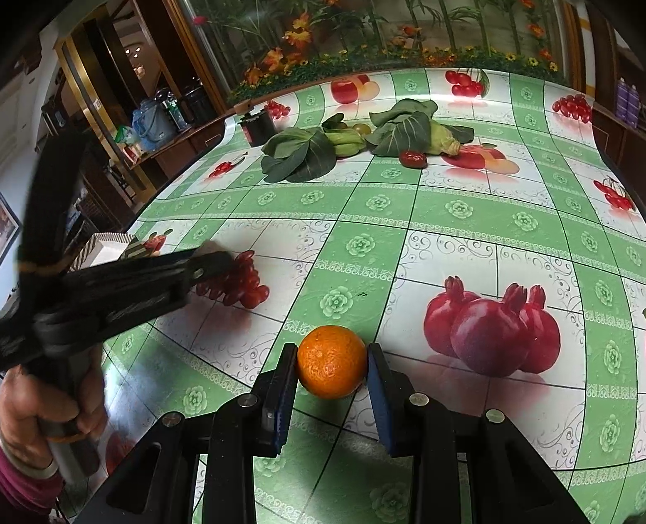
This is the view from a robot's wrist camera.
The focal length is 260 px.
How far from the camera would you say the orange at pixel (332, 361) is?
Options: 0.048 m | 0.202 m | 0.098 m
0.098 m
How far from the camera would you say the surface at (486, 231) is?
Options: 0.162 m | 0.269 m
0.162 m
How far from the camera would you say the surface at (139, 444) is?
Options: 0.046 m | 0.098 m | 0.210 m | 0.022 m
0.046 m
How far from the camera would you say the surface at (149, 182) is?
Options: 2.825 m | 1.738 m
1.738 m
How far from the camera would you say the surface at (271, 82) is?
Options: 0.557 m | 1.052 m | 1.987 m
1.052 m
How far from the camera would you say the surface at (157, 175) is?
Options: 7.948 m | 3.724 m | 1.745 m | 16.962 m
1.745 m
